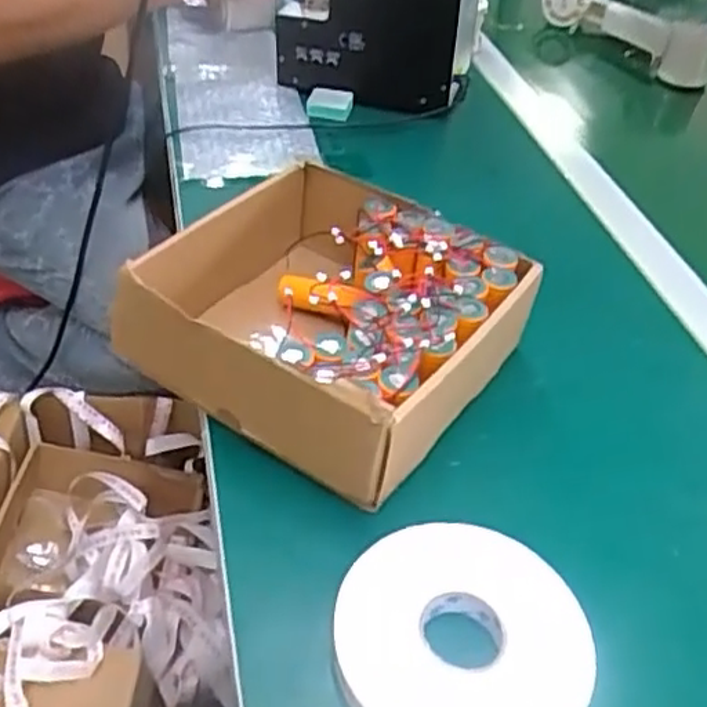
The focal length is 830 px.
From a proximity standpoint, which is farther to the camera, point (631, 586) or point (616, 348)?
point (616, 348)

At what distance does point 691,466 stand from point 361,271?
0.742 ft

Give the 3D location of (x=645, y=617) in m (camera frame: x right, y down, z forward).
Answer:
(0.153, 0.138, 0.445)

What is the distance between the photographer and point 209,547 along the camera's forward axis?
0.863 metres

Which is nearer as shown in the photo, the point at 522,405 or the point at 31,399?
the point at 522,405

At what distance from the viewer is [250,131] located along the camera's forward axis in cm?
76.6

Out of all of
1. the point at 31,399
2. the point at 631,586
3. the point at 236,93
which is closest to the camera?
the point at 631,586

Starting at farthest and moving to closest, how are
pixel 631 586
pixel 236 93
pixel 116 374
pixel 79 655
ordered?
pixel 116 374, pixel 236 93, pixel 79 655, pixel 631 586

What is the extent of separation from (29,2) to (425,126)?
41.3 centimetres

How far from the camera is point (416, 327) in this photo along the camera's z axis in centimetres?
46.7

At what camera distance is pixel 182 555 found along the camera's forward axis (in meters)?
0.850

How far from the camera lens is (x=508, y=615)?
0.409 metres

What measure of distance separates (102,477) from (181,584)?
0.573 ft

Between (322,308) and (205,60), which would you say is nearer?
(322,308)

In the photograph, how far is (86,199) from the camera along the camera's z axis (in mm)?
1026

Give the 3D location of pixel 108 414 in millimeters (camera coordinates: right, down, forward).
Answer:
(-279, 70, 936)

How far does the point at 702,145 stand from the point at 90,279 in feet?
3.524

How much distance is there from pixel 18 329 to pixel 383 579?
33.02 inches

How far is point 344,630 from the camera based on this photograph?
0.394 metres

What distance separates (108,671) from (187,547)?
147mm

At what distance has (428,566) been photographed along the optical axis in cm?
42.1

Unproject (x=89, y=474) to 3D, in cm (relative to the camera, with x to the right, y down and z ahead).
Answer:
(-29.7, 13.5, 92.4)

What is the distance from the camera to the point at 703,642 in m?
0.440
